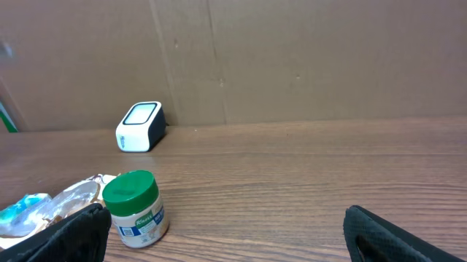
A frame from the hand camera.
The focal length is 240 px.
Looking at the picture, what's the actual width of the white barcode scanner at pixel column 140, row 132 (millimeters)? 115 millimeters.
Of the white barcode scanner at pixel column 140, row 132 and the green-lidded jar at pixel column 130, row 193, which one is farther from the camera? The white barcode scanner.
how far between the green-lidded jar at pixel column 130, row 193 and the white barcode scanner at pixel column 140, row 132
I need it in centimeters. 28.8 centimeters.
